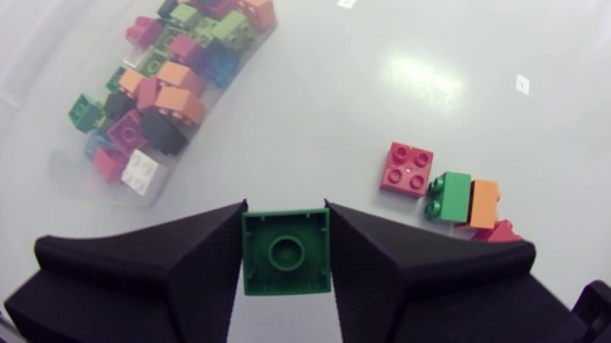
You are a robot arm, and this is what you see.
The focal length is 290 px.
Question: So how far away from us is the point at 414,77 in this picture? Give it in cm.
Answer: about 22.2 cm

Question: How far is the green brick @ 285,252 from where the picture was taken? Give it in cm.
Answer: about 10.1 cm

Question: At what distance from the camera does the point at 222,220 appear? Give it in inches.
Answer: about 3.1 in

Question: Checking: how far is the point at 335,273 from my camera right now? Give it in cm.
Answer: about 9.5 cm

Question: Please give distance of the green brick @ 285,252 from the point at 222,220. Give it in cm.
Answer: about 3.2 cm

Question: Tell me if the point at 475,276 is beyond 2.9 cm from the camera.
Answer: yes

